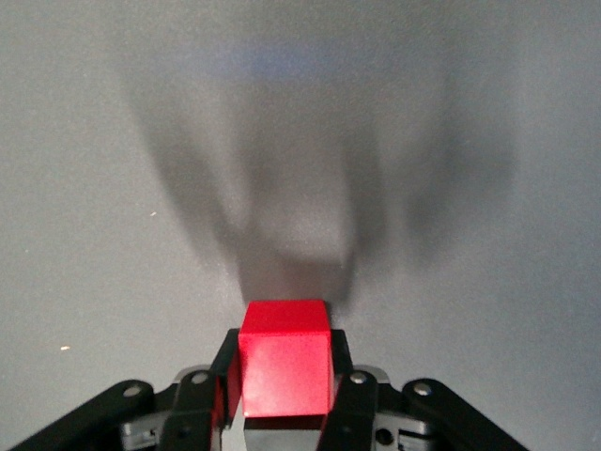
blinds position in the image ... blinds not found
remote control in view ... false
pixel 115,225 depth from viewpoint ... 15 centimetres
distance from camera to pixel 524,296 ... 16 centimetres
